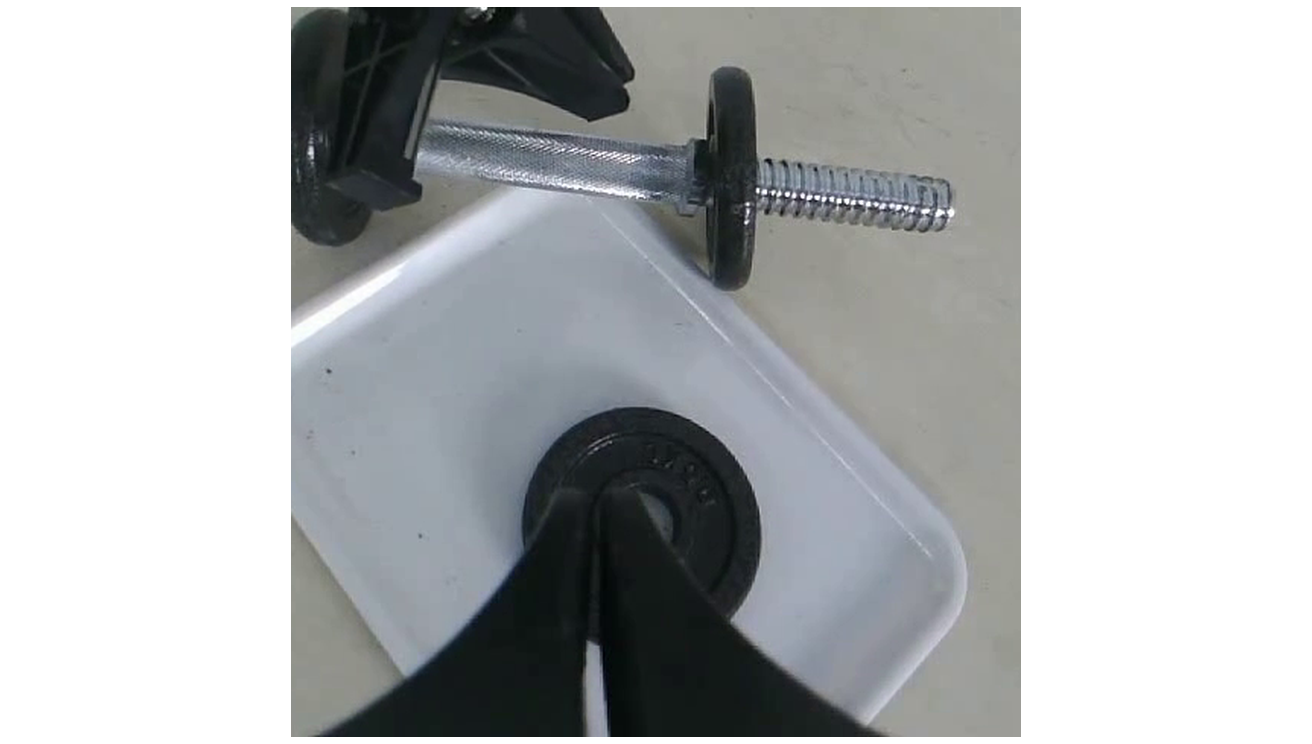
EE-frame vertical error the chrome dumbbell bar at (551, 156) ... Up by 0.036 m.
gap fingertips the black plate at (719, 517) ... 0.180 m.
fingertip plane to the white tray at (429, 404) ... 0.177 m.
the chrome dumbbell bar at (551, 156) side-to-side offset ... Left by 0.020 m.
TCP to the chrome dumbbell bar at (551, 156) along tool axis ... 0.202 m.
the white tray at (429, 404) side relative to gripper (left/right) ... Left.
